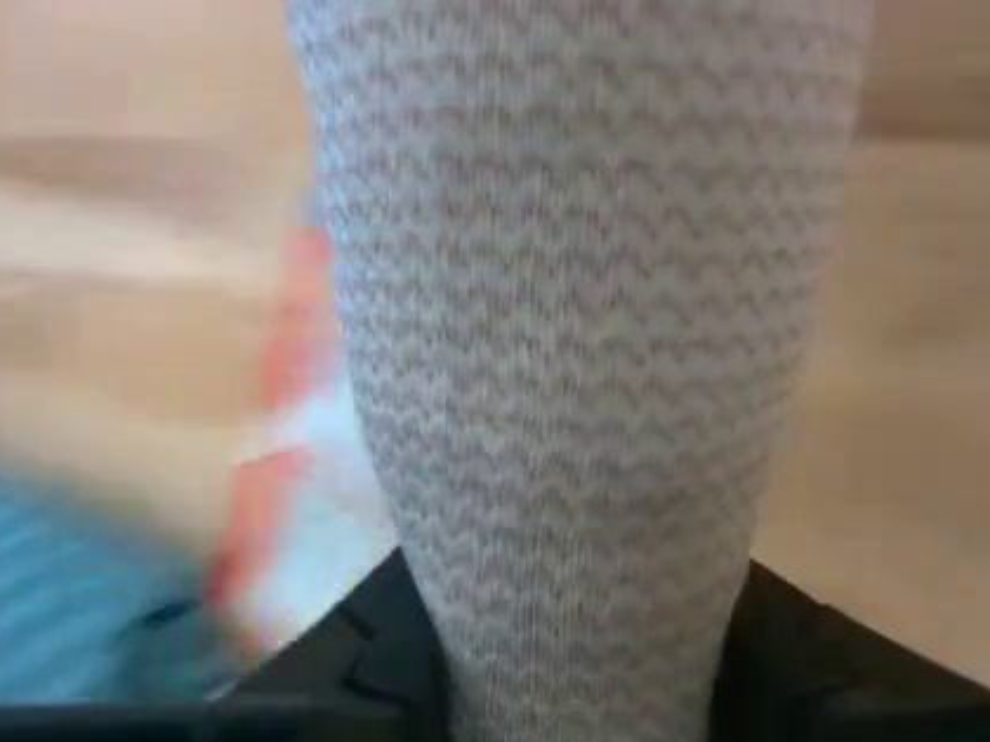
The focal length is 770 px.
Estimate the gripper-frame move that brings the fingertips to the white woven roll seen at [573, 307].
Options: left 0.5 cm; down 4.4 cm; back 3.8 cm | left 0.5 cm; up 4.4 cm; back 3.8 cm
left 0.5 cm; up 4.4 cm; back 3.8 cm

